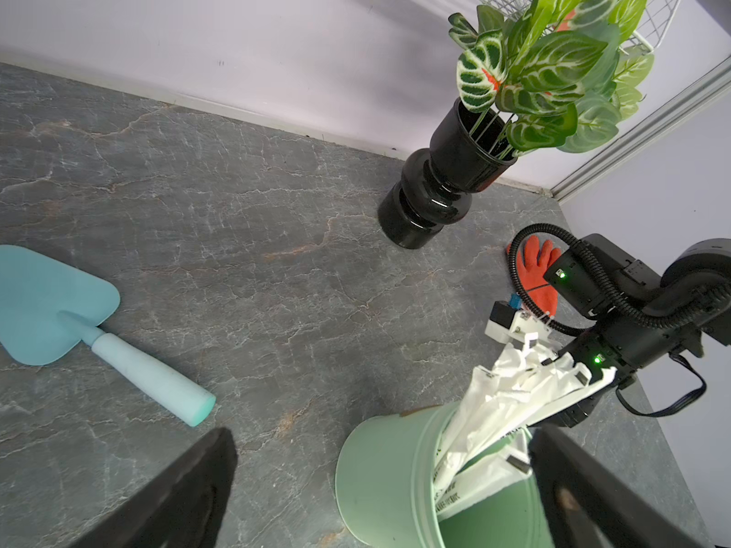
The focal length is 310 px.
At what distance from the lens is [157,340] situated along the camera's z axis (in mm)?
283

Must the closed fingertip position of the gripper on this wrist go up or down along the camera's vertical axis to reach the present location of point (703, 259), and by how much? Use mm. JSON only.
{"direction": "up", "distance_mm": 60}

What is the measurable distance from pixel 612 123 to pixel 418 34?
0.851 feet

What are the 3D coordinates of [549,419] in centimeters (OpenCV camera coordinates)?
(20.5, 15.1, 33.6)

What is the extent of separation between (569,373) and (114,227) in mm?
396

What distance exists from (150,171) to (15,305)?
0.529ft

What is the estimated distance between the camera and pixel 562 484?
0.259 ft

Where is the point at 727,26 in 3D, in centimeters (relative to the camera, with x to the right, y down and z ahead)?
(57.3, -36.8, 46.0)

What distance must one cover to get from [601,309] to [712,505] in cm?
53.5

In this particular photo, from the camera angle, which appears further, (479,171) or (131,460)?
(479,171)

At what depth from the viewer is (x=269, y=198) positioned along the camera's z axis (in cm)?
39.1

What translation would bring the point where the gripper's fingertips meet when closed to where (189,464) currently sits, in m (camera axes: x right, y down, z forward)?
(-0.047, -0.005, -0.018)

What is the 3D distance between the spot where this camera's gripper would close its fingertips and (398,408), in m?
0.28

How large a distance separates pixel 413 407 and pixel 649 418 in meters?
0.52

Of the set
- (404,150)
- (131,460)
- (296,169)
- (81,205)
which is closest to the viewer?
(131,460)

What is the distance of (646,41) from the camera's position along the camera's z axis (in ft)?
0.86

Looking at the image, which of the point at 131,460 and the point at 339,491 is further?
the point at 339,491

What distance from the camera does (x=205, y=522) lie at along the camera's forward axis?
0.08m

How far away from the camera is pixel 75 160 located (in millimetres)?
314

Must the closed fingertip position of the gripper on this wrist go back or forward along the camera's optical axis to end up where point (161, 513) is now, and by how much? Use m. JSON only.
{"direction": "back", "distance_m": 0.029}

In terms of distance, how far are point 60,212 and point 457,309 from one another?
45.8cm

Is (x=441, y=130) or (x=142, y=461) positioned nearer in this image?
(x=142, y=461)

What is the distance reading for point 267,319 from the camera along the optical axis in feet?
1.08

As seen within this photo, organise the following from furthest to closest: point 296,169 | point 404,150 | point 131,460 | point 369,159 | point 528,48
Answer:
point 404,150, point 369,159, point 296,169, point 131,460, point 528,48

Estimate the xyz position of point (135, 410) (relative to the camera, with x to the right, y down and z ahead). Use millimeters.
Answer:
(-186, 103, 258)

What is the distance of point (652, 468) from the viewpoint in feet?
1.65

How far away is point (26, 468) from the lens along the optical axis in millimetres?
223
